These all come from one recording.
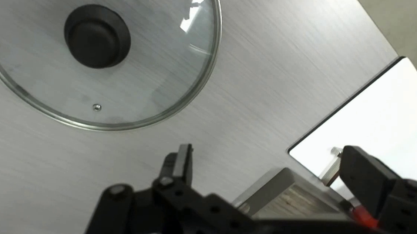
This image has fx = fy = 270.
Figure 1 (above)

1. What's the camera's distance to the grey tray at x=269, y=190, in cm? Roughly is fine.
It's roughly 42 cm from the lens.
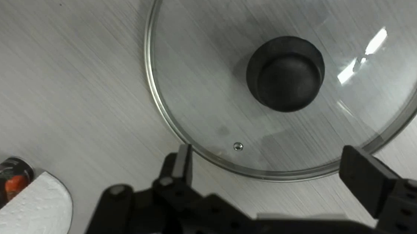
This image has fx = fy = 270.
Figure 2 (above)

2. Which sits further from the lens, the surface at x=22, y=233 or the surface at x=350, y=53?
The surface at x=22, y=233 is deeper.
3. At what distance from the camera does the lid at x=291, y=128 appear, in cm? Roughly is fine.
Roughly 27 cm from the viewpoint.
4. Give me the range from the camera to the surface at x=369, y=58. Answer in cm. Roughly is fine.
Its depth is about 23 cm.
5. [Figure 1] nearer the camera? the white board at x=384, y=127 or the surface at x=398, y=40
Closer: the white board at x=384, y=127
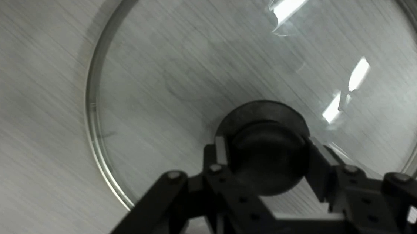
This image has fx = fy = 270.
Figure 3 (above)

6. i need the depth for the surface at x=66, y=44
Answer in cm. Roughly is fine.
Somewhere near 19 cm.
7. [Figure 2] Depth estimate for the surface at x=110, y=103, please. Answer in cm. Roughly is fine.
About 29 cm.
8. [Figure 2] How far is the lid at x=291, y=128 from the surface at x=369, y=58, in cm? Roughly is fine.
9 cm or so.
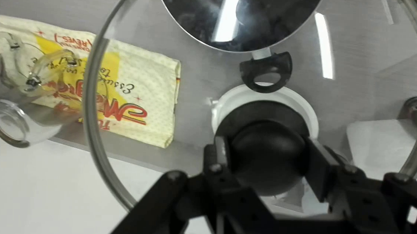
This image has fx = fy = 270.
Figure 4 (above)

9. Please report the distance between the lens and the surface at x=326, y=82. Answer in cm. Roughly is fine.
Roughly 52 cm from the viewpoint.
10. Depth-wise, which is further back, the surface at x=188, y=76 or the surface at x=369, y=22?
I think the surface at x=188, y=76.
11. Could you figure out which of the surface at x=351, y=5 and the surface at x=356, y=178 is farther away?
The farther one is the surface at x=351, y=5.
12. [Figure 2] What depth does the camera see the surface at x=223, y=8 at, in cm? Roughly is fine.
It's roughly 23 cm from the lens.
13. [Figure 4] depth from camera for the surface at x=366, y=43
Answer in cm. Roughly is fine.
46 cm from the camera.
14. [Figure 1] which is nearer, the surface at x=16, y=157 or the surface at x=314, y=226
The nearer one is the surface at x=314, y=226.
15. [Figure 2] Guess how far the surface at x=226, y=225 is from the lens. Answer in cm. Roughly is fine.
I'd say 8 cm.
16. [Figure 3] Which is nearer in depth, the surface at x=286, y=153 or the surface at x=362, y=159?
Pretty sure it's the surface at x=286, y=153.
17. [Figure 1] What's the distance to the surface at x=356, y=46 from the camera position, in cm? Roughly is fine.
Around 33 cm.
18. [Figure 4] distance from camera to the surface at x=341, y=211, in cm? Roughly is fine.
I'd say 11 cm.
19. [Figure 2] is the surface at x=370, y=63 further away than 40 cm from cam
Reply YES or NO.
NO
